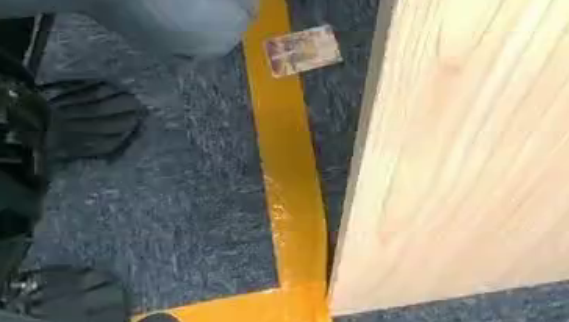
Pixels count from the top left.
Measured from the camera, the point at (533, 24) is 27.3 cm away.
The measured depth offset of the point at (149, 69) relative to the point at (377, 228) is 39.8 cm.
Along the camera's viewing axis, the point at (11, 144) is 35.5 cm out.
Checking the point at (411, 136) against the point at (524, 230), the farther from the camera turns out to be the point at (524, 230).
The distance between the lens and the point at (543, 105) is 34.3 cm.
